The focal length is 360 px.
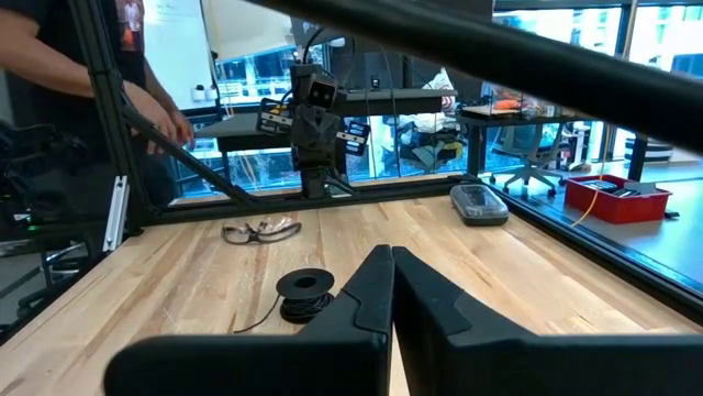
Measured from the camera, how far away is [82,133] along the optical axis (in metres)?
0.740

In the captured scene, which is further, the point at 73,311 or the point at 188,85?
the point at 188,85

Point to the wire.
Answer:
(302, 305)

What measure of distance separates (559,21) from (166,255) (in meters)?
4.342

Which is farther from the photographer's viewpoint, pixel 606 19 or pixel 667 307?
pixel 606 19

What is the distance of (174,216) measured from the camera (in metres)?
0.731

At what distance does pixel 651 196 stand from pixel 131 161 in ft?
9.995

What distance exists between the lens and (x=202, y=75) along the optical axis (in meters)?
2.994

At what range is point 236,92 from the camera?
326.9cm

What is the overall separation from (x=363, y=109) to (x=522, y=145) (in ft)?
8.633

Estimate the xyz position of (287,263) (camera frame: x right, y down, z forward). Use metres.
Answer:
(-0.106, 0.096, 0.533)

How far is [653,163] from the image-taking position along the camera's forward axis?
355.6cm

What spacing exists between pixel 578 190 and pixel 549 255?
2.727 m

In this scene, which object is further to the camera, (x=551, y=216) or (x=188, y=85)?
(x=188, y=85)

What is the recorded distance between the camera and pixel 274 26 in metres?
3.207

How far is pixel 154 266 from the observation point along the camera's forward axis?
0.547m

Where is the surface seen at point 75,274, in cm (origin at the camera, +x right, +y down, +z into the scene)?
(-43.3, 11.5, 53.7)

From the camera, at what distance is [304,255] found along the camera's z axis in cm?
55.3
